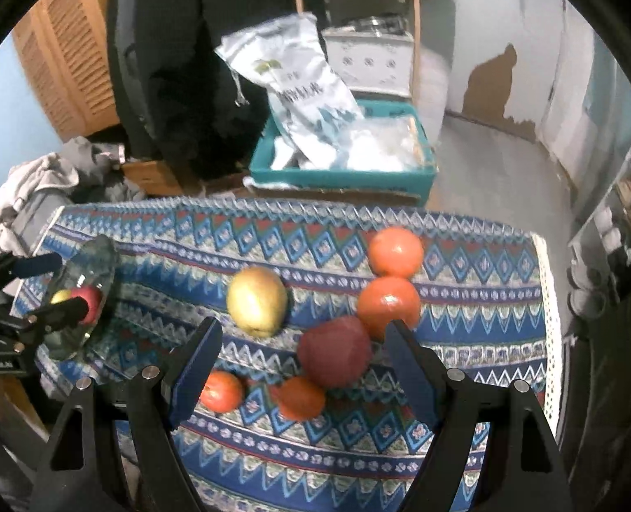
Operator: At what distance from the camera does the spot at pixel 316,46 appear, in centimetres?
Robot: 41.3 centimetres
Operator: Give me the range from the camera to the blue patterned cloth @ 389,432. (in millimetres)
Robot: 209 millimetres
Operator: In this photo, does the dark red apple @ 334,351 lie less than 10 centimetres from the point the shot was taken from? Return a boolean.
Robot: false
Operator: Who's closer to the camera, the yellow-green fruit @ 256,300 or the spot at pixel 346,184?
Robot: the yellow-green fruit @ 256,300
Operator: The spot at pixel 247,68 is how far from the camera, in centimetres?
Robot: 36.7 centimetres
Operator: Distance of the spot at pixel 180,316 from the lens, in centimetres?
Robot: 28.9 centimetres
